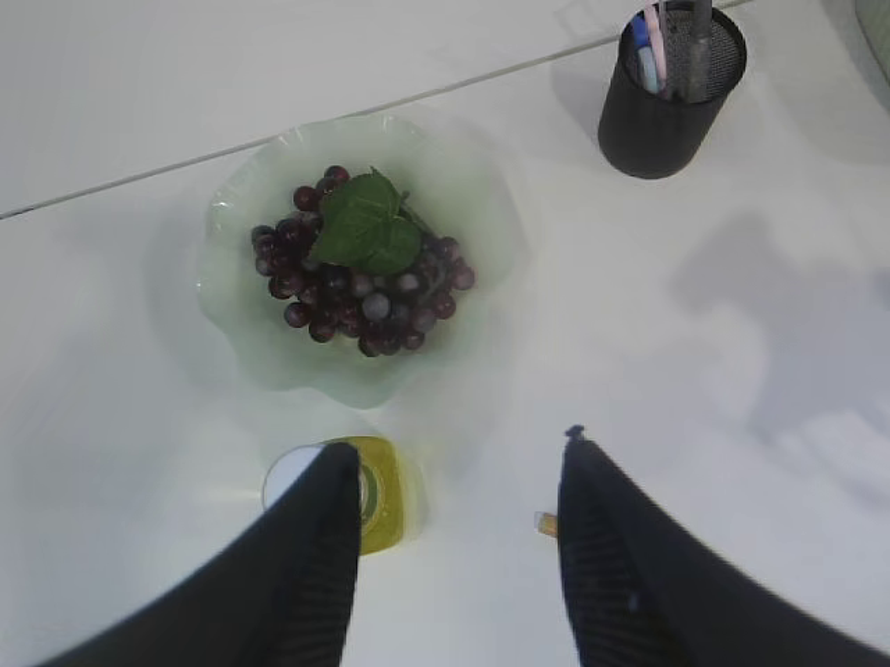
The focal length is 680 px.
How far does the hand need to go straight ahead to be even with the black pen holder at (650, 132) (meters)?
0.400m
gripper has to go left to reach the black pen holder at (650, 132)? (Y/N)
N
